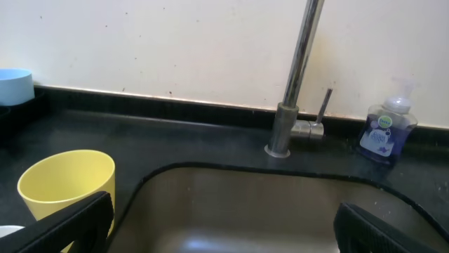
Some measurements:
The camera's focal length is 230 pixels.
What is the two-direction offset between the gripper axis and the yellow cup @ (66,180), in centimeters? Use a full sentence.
Aligning the claw with the yellow cup @ (66,180) in the tool frame takes 17.2 centimeters to the left and 9.3 centimeters down.

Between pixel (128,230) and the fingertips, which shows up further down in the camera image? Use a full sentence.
In the camera image, pixel (128,230) appears further down.

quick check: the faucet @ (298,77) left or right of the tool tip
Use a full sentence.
Measured against the claw, the faucet @ (298,77) lies right.

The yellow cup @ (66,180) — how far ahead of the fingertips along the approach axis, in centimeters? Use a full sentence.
The gripper's remaining advance to be level with the yellow cup @ (66,180) is 11.4 centimeters.

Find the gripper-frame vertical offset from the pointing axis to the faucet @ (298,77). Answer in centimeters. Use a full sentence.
For the arm to point straight at the faucet @ (298,77), its up/down shift in the end effector's frame is 3.2 centimeters down.

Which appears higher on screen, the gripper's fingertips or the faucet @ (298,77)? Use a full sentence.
In the image, the faucet @ (298,77) appears higher than the gripper's fingertips.

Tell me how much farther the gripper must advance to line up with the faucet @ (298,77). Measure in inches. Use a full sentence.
Along the tool axis, the faucet @ (298,77) sits beyond the tool tip by 11.9 inches.

